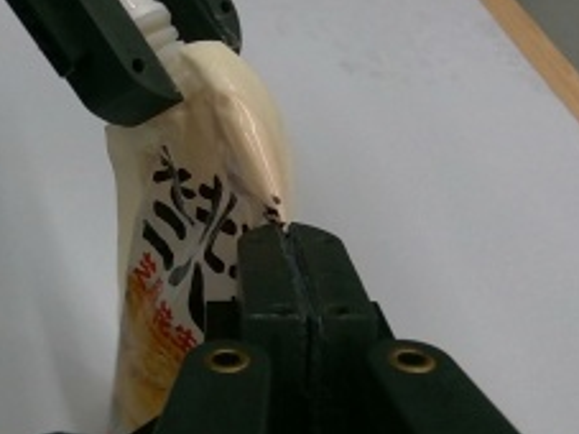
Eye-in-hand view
- For this image, determine the depth of the spot at pixel x=488, y=322. Tell me briefly.
- Maybe 31.2 centimetres.
- For this image, determine the depth of the spot at pixel x=34, y=322. Tell me briefly.
- Maybe 22.7 centimetres.
- For this image, determine the depth of the spot at pixel x=105, y=177. Tell me briefly.
- Maybe 28.2 centimetres.
- For this image, determine the depth of the spot at pixel x=241, y=111. Tell me briefly.
- Maybe 9.8 centimetres.
- For this image, determine the depth of the spot at pixel x=513, y=419. Tell me briefly.
- Maybe 28.2 centimetres.
- For this image, determine the depth of the spot at pixel x=174, y=134. Tell me briefly.
- Maybe 11.2 centimetres.
